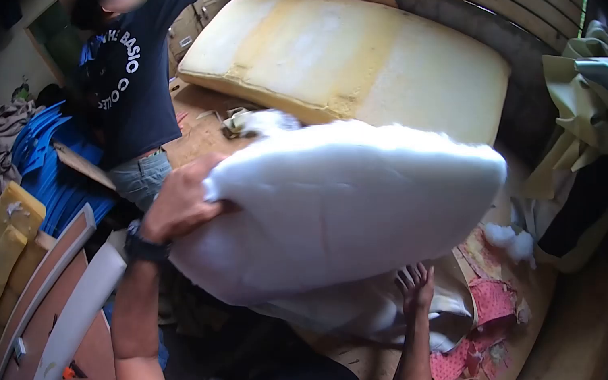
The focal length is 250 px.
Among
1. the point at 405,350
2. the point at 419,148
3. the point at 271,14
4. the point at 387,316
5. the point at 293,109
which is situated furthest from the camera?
the point at 271,14

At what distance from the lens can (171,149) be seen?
1.096 metres

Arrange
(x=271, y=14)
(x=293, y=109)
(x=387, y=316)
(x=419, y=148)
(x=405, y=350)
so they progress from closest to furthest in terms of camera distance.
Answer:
(x=419, y=148)
(x=405, y=350)
(x=387, y=316)
(x=293, y=109)
(x=271, y=14)

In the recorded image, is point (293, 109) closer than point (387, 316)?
No

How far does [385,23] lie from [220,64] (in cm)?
80.0

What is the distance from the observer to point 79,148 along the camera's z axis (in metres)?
1.744

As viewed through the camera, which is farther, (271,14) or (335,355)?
(271,14)

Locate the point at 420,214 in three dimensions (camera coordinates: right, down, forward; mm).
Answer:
(163, 30, 317)

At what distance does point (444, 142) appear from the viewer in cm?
28.4

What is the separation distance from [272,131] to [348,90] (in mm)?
598

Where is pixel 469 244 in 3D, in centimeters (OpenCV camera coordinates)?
(57.5, 16.4, 69.5)

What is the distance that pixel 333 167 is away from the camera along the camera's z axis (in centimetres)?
28.5

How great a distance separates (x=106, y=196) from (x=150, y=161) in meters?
1.224

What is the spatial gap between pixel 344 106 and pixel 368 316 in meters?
0.667

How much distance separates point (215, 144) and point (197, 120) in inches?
10.75

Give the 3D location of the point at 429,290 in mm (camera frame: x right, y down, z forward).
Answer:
(305, 227, 500)

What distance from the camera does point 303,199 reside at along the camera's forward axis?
0.306m

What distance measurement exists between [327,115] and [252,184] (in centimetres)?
60.0

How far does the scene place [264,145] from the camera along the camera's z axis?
314 millimetres

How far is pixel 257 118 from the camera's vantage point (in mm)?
383

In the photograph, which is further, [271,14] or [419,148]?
[271,14]

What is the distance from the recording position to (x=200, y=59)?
3.868 feet

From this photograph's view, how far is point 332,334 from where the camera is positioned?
584 millimetres
